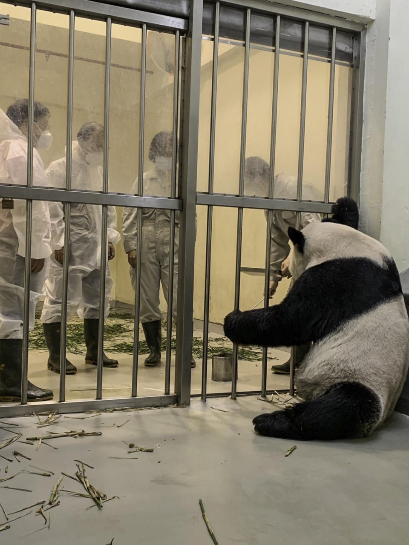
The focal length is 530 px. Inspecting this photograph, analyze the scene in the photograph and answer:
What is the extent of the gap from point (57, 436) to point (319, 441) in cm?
140

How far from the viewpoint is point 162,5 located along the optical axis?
10.9 feet

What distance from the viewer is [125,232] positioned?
3625 millimetres

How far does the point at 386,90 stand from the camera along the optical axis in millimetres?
3686

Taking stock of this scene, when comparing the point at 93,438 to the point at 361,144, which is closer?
the point at 93,438

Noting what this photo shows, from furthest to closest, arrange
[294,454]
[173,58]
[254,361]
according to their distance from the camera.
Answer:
1. [254,361]
2. [173,58]
3. [294,454]

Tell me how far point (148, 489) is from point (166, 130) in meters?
2.22

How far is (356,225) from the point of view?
3.66 m

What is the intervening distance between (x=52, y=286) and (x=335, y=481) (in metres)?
2.44

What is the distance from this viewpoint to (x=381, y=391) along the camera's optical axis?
2.85 metres

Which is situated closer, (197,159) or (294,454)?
(294,454)

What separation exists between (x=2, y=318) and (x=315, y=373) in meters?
1.90

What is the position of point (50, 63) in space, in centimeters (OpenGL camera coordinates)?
(-92, 124, -313)

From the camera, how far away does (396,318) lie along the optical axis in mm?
3012

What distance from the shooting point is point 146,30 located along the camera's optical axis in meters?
3.36

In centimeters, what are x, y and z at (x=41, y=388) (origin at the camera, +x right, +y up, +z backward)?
(-105, -75, -341)

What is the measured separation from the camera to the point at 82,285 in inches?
148

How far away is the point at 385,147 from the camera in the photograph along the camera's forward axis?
146 inches

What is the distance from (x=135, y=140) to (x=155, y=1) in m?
0.87

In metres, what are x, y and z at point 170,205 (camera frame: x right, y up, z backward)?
(-0.22, 0.44, -3.42)

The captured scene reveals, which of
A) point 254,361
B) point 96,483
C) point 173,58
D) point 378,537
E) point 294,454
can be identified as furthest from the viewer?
point 254,361

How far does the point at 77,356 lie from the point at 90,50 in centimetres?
221

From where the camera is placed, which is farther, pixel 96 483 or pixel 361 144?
pixel 361 144
